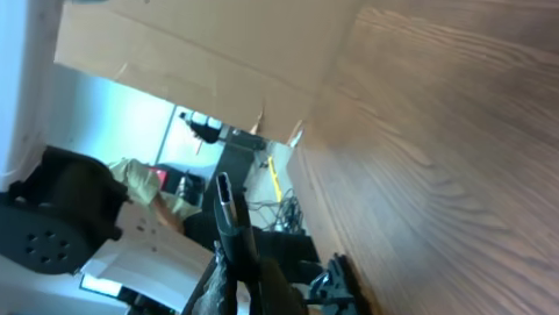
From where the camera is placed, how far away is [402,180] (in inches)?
20.68

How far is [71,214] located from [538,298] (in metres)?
0.380

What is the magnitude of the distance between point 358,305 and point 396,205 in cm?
14.4

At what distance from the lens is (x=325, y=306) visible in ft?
1.831

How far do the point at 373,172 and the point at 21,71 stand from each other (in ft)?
1.581

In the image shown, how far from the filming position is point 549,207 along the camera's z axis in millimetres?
340

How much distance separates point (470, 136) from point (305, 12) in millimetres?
507

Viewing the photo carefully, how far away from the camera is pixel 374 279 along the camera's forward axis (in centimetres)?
51.1

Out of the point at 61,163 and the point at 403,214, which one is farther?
the point at 403,214

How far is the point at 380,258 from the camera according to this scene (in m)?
0.515

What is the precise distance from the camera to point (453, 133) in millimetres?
466

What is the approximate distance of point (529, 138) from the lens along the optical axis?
1.231ft

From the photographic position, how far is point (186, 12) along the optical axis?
783 mm

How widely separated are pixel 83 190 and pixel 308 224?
19.31 inches

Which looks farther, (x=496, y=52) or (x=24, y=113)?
(x=496, y=52)

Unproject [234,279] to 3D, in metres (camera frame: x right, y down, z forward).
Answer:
(-0.010, 0.026, 0.081)

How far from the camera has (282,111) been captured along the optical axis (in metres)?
0.903

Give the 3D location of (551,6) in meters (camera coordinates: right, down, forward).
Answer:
(0.280, -0.156, 0.397)

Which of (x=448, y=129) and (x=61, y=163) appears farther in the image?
(x=448, y=129)

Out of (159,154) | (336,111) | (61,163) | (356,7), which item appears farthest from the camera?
(159,154)

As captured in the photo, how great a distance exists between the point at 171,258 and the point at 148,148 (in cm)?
313.5

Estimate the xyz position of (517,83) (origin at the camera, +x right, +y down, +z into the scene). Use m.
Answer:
(0.249, -0.079, 0.406)

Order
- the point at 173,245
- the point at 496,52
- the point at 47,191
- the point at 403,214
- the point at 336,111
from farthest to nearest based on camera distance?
the point at 336,111 → the point at 403,214 → the point at 496,52 → the point at 173,245 → the point at 47,191
